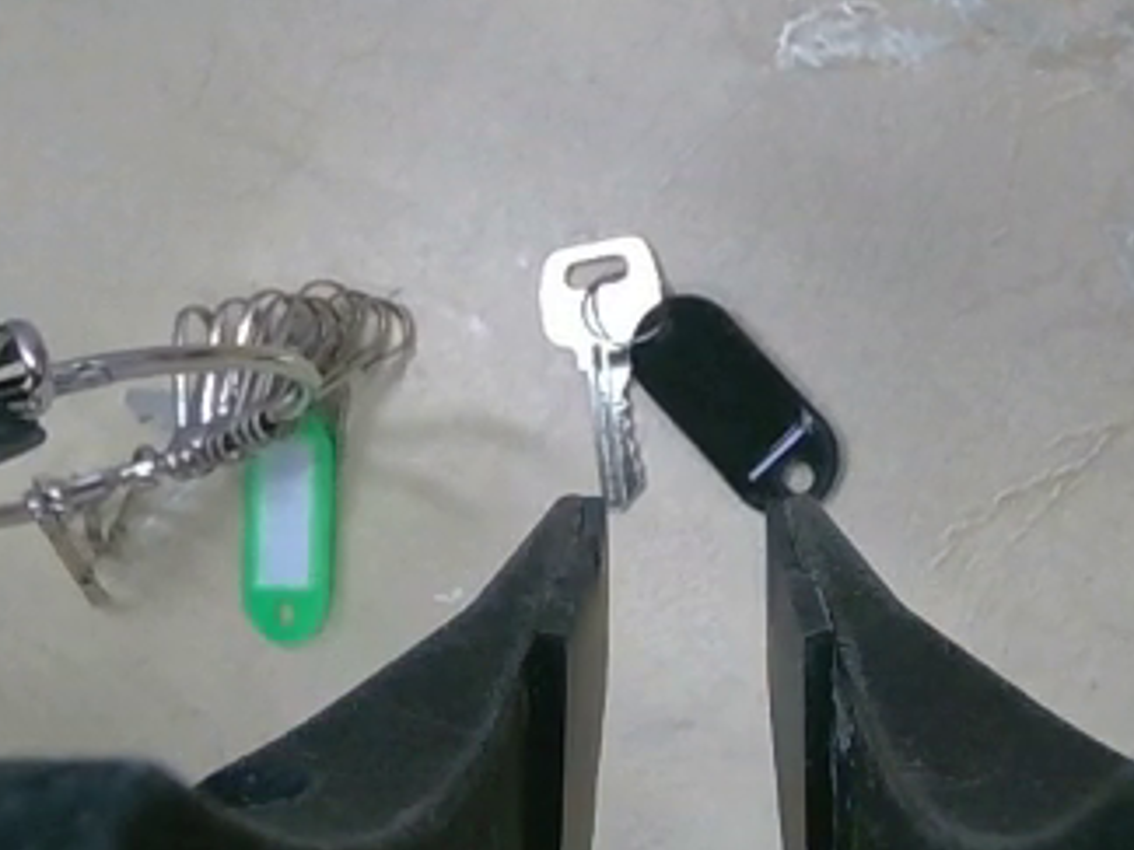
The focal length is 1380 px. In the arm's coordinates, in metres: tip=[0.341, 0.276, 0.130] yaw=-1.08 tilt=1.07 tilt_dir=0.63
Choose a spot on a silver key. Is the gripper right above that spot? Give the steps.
Silver key: pixel (596, 288)
Going straight down, the gripper lands at: (838, 556)
Gap right in the image ≈ -0.046 m
Gap up in the image ≈ 0.053 m
Image right, in the arm's axes = (cos(yaw), sin(yaw)) = (cos(-1.08), sin(-1.08)) = (0.471, -0.882)
Image up, in the arm's axes = (-sin(yaw), cos(yaw)) = (0.882, 0.471)
Move = gap right * image right + gap up * image up = -0.046 * (0.471, -0.882) + 0.053 * (0.882, 0.471) = (0.025, 0.066) m
New position = tip + move = (0.341, 0.276) + (0.025, 0.066) = (0.366, 0.342) m
Length of the move = sqrt(0.025^2 + 0.066^2) = 0.071 m
Lined up (within 0.02 m)? 0.071 >= 0.02, so no
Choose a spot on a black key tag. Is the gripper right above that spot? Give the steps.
Black key tag: pixel (698, 362)
Going straight down, the gripper lands at: (838, 556)
Gap right in the image ≈ -0.026 m
Gap up in the image ≈ 0.036 m
Image right, in the arm's axes = (cos(yaw), sin(yaw)) = (cos(-1.08), sin(-1.08)) = (0.471, -0.882)
Image up, in the arm's axes = (-sin(yaw), cos(yaw)) = (0.882, 0.471)
Move = gap right * image right + gap up * image up = -0.026 * (0.471, -0.882) + 0.036 * (0.882, 0.471) = (0.020, 0.040) m
New position = tip + move = (0.341, 0.276) + (0.020, 0.040) = (0.361, 0.316) m
Length of the move = sqrt(0.020^2 + 0.040^2) = 0.045 m
Lined up (within 0.02 m)? 0.045 >= 0.02, so no
